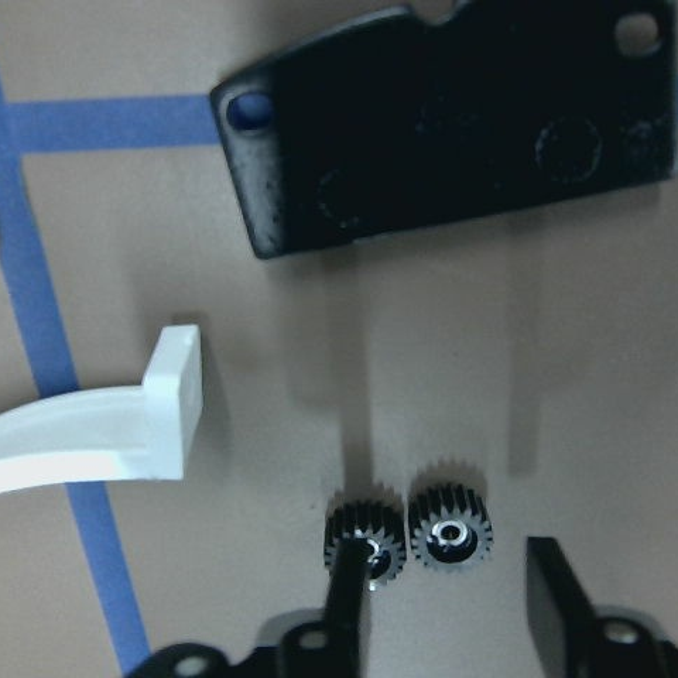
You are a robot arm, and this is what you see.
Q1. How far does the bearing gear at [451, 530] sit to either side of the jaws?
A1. 0.2 centimeters right

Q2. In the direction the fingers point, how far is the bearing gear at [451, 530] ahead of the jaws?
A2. 1.7 centimeters

